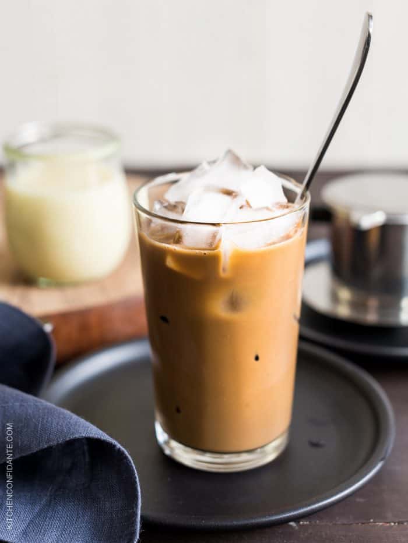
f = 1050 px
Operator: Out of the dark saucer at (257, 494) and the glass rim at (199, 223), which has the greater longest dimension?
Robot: The dark saucer.
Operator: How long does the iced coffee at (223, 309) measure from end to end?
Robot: 5.4 inches.
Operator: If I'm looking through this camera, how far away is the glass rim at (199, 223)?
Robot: 17.0 inches.
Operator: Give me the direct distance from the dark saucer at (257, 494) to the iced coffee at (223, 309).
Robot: 3.3 inches.
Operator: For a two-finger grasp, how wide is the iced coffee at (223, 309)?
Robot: 2.6 inches.
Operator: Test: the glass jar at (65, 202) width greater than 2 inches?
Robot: Yes.
